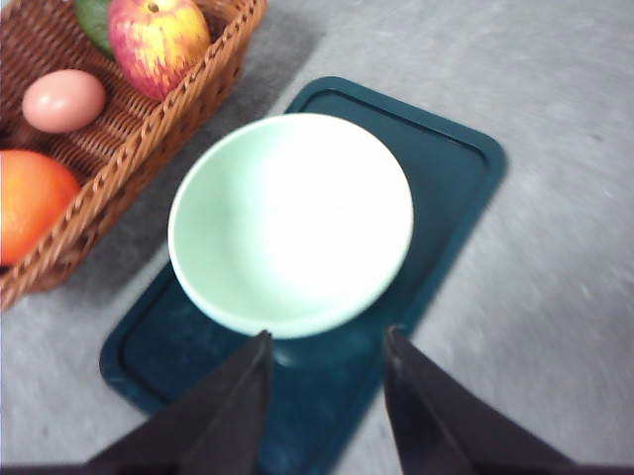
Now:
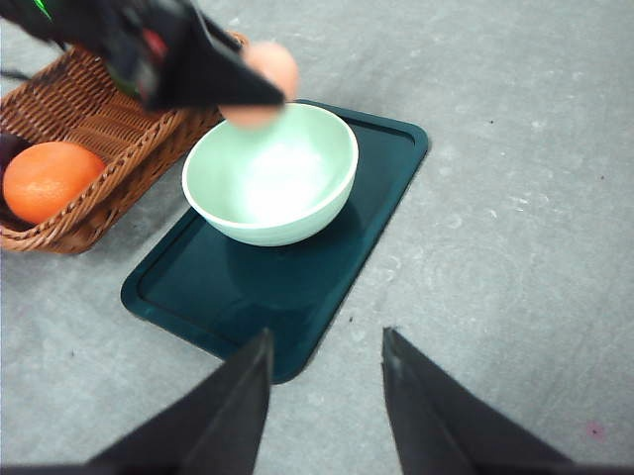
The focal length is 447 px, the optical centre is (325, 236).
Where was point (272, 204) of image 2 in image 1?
[291, 247]
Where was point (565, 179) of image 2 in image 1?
out of view
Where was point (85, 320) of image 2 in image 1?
[60, 387]
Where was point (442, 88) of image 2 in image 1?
[532, 72]
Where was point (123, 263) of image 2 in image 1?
[104, 310]
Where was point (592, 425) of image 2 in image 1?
out of view
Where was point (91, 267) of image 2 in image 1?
[67, 311]
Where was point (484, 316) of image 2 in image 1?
hidden
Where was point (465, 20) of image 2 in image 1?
out of view
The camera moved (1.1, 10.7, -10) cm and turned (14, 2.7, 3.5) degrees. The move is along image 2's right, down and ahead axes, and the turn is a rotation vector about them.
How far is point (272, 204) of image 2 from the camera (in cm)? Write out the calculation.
Match in image 1: (291, 247)
Lens distortion: small
With the camera's turn undone = (291, 247) rotated by (-14, -2.7, -3.5) degrees = (272, 362)
Disparity in y = 362 − 204 = 158 px
Pixels from centre = 362 − 236 = 126 px
Depth = (focal length × move down − pixels from centre × move ahead) / disparity = (447 × 10.7 − 126 × (-10)) / 158 = (4782.9 − (-1260)) / 158 = 6042.9 / 158 = 38.2 cm
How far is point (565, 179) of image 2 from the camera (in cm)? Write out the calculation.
Match in image 1: out of view, so can't triangulate
Depth ≈ 37.0 cm
